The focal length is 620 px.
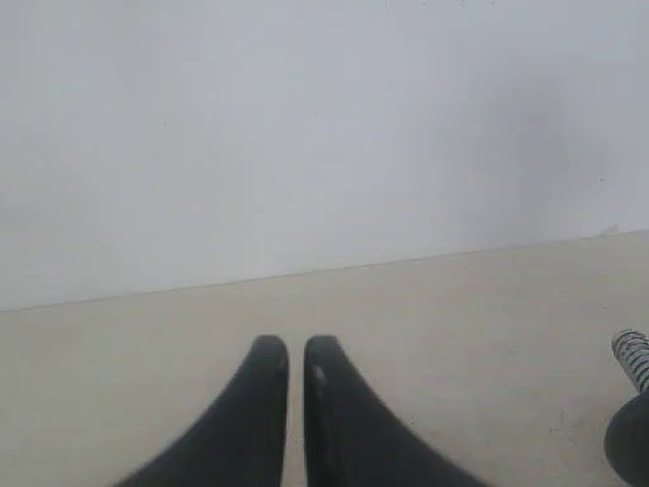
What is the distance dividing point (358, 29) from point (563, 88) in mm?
208

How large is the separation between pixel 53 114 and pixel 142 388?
26.1 cm

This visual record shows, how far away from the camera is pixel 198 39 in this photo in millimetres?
553

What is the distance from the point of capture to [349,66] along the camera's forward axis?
0.576 meters

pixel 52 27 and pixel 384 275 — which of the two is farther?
pixel 384 275

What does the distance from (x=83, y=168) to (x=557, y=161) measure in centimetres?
46.5

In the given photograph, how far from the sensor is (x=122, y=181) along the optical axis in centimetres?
59.1

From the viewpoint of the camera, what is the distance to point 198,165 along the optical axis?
1.947 ft

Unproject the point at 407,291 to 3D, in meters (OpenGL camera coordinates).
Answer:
(0.082, -0.047, -0.624)

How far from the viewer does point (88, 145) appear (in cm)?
57.5

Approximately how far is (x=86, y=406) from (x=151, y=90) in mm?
279

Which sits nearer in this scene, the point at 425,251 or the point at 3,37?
the point at 3,37

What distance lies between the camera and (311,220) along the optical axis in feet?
2.064

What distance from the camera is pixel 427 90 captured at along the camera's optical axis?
0.594 metres

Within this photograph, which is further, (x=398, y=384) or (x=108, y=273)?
(x=108, y=273)

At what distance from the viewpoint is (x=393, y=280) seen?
2.118 feet

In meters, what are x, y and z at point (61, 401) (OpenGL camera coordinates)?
(-0.210, -0.126, -0.496)

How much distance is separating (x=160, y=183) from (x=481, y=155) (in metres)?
0.316

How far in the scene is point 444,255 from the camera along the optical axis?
673 mm

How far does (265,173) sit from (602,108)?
1.098 feet

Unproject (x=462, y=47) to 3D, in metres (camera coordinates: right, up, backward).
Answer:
(0.127, 0.181, -0.582)
